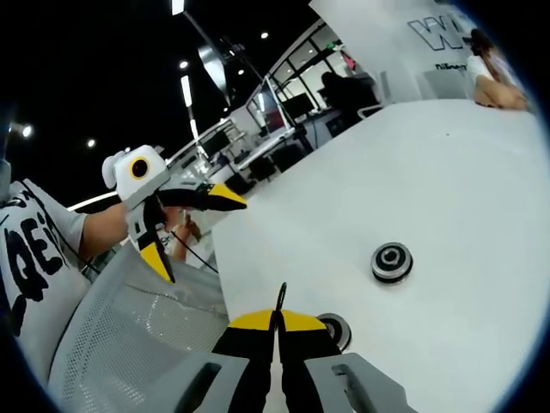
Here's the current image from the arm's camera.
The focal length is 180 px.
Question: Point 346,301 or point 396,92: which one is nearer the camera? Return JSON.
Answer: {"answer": "point 346,301"}

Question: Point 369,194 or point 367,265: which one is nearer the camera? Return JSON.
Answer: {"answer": "point 367,265"}

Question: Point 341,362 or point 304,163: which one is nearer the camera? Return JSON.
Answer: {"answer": "point 341,362"}

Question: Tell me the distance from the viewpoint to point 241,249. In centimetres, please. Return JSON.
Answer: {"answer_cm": 35}

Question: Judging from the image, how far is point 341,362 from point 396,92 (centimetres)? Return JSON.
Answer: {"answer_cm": 225}

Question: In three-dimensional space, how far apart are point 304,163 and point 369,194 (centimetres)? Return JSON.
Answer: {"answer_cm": 38}

